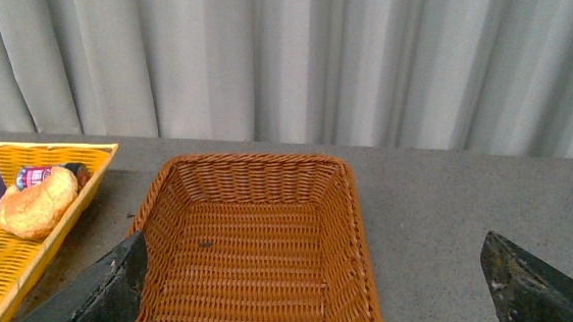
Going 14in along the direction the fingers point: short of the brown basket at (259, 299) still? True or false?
False

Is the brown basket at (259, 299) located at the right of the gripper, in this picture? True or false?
False

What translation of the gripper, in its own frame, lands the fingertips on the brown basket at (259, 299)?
Left: 0.9in / down: 10.4in / forward: 8.0in

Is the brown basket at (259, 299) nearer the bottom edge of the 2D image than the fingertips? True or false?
True

